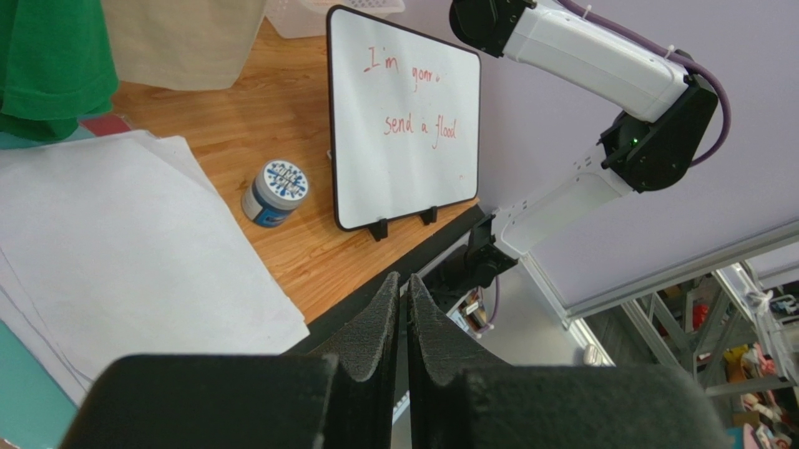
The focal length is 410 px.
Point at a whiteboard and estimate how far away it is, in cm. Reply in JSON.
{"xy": [404, 121], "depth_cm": 65.0}
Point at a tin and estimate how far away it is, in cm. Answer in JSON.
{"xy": [276, 193], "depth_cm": 48.7}
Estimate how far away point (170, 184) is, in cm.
46.3
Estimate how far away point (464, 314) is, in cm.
71.0
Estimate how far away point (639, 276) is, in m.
0.834
